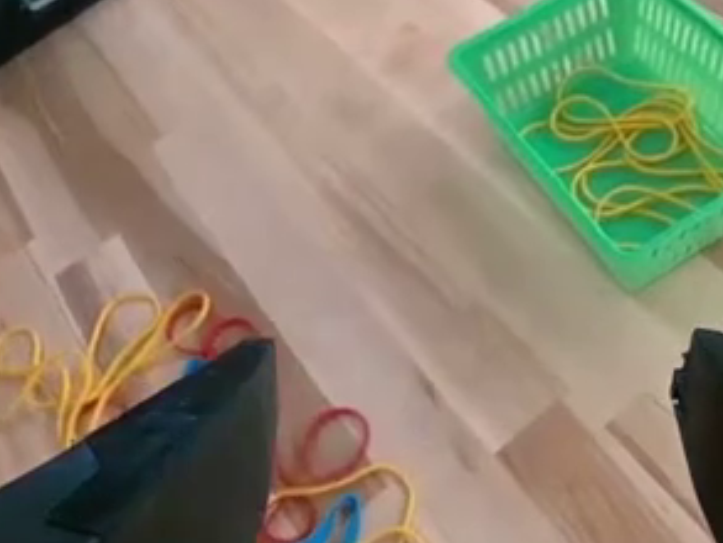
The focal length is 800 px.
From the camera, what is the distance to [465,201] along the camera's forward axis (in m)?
0.421

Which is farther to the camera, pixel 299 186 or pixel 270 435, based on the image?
pixel 299 186

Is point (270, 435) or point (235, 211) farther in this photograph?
point (235, 211)

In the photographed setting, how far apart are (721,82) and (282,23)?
0.962ft

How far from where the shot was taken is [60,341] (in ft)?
1.486

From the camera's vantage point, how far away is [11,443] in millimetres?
428

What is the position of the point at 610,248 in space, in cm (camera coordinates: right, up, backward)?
(10.3, 1.0, -32.4)

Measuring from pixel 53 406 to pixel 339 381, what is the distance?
0.516 ft

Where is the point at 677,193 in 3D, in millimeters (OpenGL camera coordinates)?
(155, 38, -383)

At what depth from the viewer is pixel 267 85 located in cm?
51.3

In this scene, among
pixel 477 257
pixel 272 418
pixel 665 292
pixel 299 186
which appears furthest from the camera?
pixel 299 186

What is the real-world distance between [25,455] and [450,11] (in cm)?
35.2

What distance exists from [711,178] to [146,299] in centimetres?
30.3

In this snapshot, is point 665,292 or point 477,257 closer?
point 665,292

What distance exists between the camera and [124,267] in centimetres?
46.7

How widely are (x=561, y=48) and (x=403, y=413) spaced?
209 millimetres

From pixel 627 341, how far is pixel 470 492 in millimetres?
97

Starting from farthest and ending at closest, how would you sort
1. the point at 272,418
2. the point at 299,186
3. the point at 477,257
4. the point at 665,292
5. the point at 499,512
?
1. the point at 299,186
2. the point at 477,257
3. the point at 665,292
4. the point at 499,512
5. the point at 272,418

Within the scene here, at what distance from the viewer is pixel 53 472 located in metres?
0.071

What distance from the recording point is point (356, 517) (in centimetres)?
35.2

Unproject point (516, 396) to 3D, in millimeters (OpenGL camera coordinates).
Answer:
(70, -56, -359)

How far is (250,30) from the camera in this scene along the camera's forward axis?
21.51 inches

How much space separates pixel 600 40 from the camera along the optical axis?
16.68 inches
